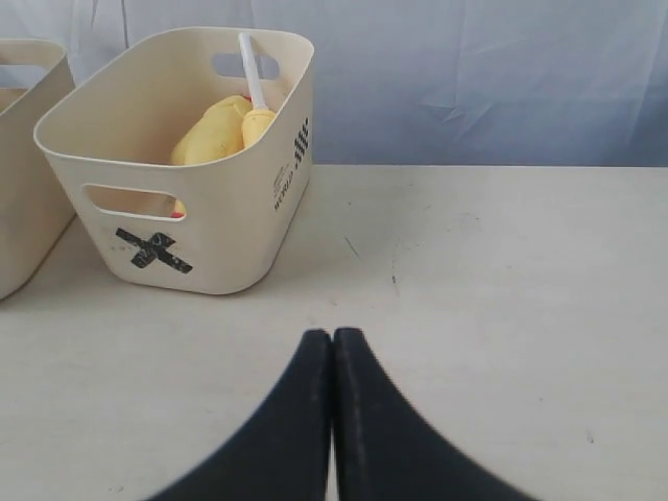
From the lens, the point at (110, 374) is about 0.39 m away.
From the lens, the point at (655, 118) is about 0.64 m away.
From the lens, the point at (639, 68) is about 0.61 m away.
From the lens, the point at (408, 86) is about 0.66 m away.
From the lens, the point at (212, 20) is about 0.63 m away.
